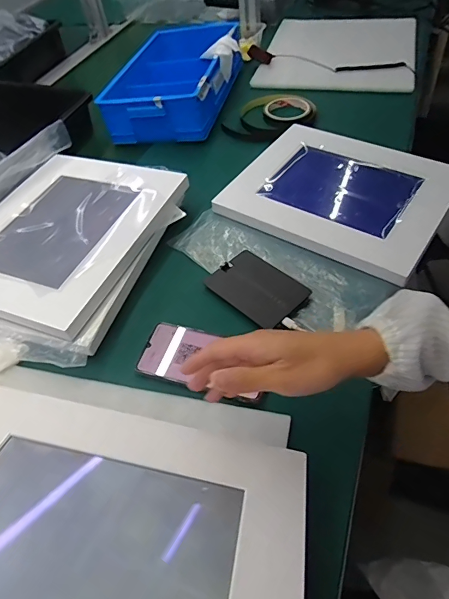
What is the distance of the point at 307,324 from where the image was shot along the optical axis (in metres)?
0.51

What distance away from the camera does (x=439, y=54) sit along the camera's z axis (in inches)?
45.31

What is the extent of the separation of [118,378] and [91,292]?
0.11 metres

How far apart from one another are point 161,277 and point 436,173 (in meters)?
0.43

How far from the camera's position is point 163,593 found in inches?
11.26

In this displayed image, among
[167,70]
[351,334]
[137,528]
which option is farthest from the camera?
[167,70]

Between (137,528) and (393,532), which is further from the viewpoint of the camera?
(393,532)

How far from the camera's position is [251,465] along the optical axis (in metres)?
0.38

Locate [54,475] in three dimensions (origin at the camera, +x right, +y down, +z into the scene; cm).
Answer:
(-13.7, 14.2, 35.0)

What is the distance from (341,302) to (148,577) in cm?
35.8

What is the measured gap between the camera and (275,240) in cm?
61.7

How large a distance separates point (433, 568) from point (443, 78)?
1.45 meters

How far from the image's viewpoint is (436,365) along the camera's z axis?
0.35 metres

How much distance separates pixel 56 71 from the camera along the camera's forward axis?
113.5 centimetres

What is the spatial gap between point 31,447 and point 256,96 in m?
0.77

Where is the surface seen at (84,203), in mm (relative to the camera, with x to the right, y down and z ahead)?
(-200, -138, 619)

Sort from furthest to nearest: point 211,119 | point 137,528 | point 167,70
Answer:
point 167,70 → point 211,119 → point 137,528

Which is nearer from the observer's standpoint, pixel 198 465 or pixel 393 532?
pixel 198 465

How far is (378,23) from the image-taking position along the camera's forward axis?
0.99 m

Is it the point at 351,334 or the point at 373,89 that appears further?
the point at 373,89

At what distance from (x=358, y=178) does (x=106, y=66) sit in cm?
96.1

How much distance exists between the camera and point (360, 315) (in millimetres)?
511

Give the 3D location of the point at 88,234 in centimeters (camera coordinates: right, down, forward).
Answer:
(-18.1, -8.7, 57.9)
